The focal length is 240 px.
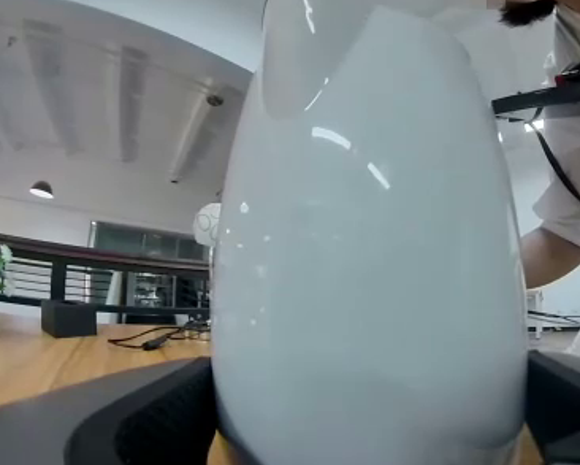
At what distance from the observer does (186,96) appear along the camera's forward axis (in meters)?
3.738

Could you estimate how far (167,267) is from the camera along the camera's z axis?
42.71 inches

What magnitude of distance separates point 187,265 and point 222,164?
195.03 inches

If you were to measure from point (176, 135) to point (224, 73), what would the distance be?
3956mm

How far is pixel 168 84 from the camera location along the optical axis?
11.538ft

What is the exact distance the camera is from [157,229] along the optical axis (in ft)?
19.532

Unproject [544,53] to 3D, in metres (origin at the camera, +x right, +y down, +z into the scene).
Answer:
(2.618, -2.190, 1.332)

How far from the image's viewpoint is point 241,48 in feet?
4.682

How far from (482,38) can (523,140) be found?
217.6 centimetres

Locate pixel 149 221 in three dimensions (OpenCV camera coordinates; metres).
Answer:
(-3.358, -0.278, 5.757)

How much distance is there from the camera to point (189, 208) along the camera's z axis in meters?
6.184

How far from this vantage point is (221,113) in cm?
406.2

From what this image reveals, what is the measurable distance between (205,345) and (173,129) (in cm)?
509.2

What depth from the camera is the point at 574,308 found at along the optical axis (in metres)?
2.017

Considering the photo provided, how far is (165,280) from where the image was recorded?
6901 mm

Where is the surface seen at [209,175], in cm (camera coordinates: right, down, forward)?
(-200.9, -139.5, 611.5)

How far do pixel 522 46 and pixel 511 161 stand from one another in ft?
7.862
